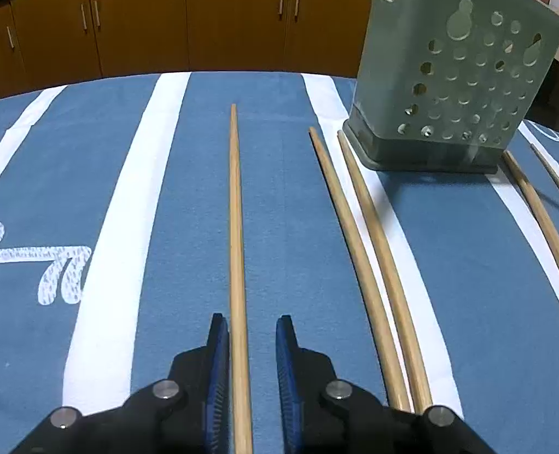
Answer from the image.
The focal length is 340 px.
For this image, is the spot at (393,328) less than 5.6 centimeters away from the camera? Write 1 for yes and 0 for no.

0

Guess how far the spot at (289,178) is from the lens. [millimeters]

About 196 millimeters

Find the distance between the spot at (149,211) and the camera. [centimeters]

About 16.8 centimeters

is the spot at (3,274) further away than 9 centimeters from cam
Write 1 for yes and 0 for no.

1

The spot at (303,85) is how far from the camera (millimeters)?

About 286 millimeters

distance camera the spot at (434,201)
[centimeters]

About 19.9 centimeters

